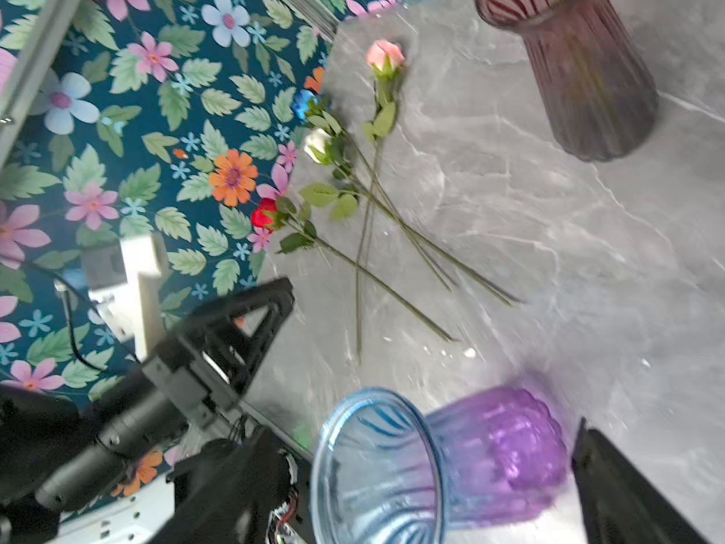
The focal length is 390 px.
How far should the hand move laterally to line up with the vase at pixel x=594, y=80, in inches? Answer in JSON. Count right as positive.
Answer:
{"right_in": 5.8}
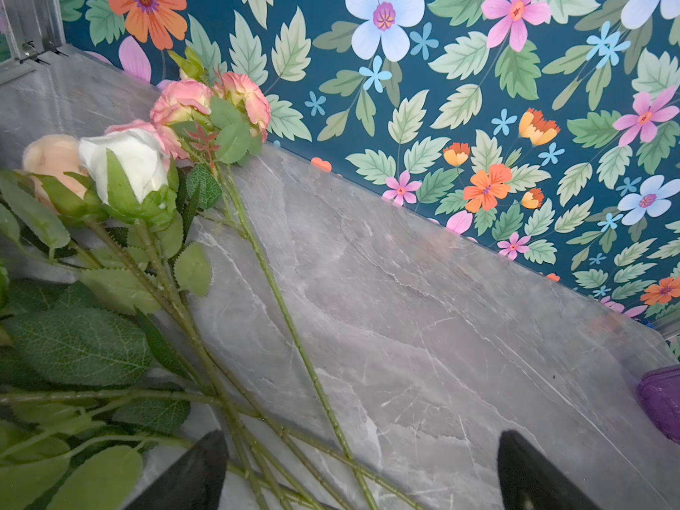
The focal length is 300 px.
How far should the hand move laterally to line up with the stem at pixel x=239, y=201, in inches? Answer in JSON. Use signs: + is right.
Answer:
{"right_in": -5.3}
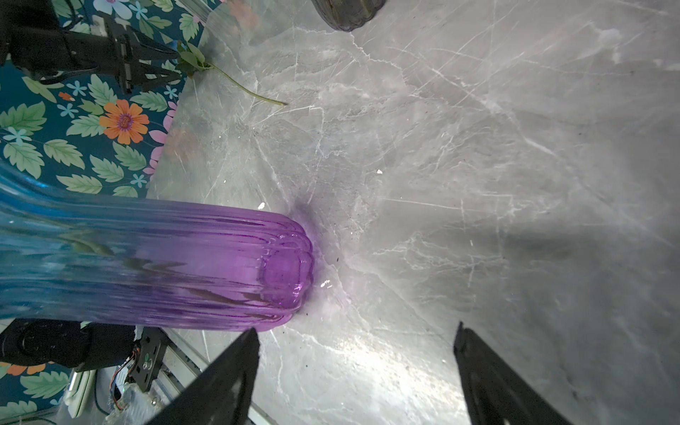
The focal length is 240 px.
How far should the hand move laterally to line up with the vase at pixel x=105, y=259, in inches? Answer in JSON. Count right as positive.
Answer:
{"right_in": -6.1}
